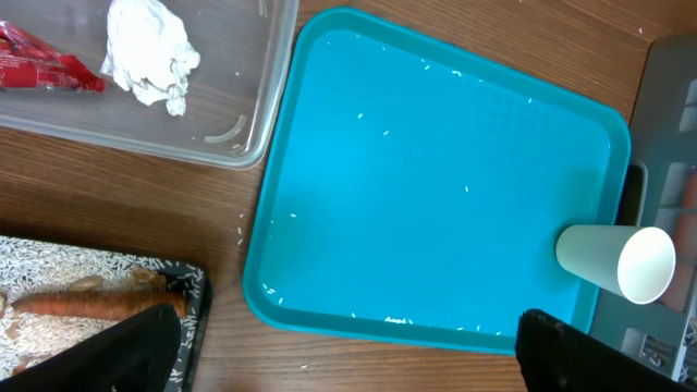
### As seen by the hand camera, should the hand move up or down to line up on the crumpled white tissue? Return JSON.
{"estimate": "up"}

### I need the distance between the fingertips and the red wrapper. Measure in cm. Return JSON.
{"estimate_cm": 29.1}

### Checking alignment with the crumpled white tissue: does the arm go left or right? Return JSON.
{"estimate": "left"}

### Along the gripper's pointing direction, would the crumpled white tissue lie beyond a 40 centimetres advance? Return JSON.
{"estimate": false}

